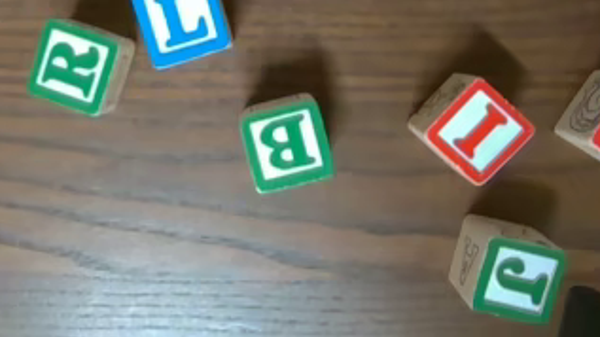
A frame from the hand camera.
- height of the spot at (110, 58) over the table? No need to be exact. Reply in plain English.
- Its height is 3 cm.
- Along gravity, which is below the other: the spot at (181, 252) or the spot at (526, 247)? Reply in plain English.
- The spot at (181, 252) is lower.
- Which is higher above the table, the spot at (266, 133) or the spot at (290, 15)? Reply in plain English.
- It's the spot at (266, 133).
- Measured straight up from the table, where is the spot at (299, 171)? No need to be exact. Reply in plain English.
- It's 3 cm up.
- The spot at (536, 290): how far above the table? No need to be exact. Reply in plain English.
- It's 3 cm up.
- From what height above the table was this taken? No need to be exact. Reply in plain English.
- It's 26 cm up.
